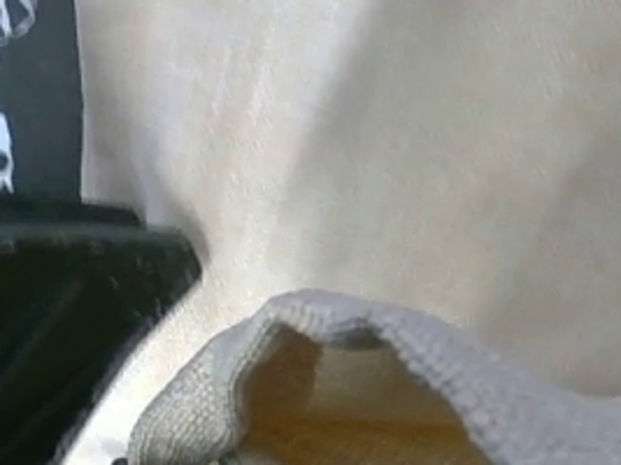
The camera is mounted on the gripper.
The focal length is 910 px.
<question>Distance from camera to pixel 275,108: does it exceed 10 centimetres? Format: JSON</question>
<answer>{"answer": true}</answer>
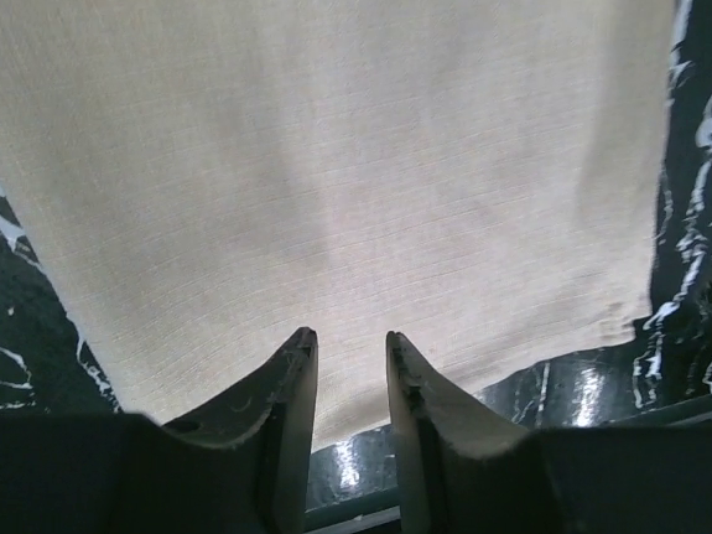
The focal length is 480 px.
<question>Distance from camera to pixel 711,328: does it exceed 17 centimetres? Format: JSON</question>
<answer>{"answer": true}</answer>
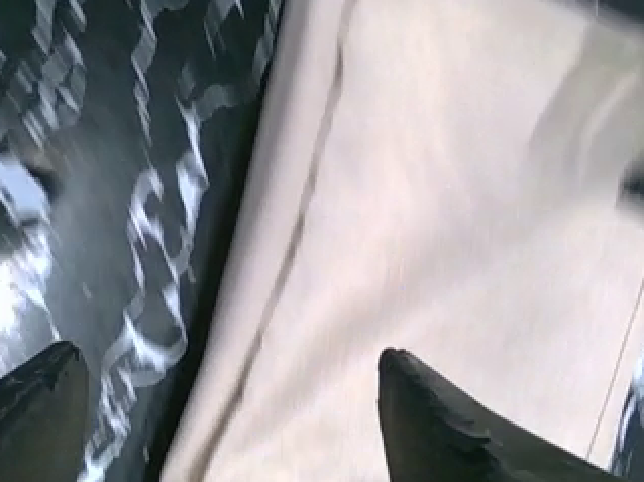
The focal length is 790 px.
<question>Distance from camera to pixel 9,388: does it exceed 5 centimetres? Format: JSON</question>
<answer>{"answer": true}</answer>
